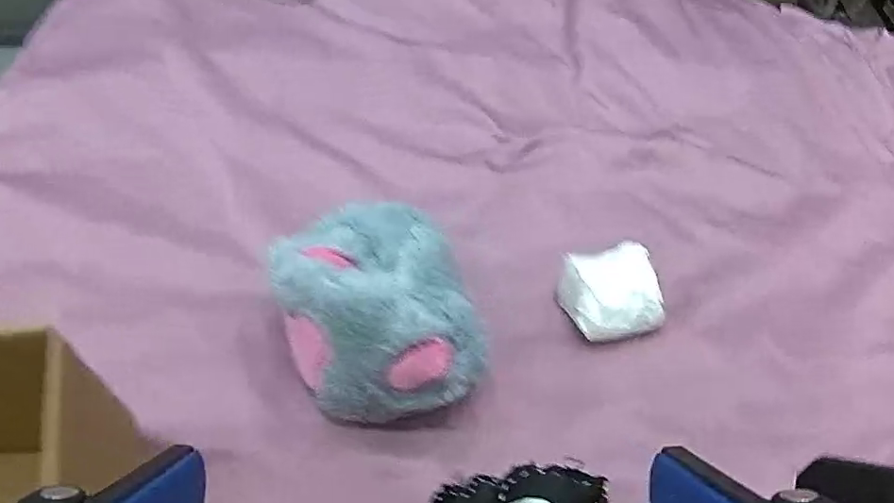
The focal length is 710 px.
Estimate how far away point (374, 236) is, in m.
0.283
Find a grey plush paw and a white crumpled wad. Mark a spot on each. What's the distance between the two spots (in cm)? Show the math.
Grey plush paw: at (380, 322), depth ≈ 25.0 cm
White crumpled wad: at (612, 289), depth ≈ 30.7 cm
Difference across the image ≈ 9.9 cm
Depth difference = 30.7 − 25.0 = 5.7 cm
Distance = √(difference across the image² + depth difference²) = √(9.9² + 5.7²) = 11.4 cm
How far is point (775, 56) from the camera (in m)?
0.458
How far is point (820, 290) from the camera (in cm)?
33.8
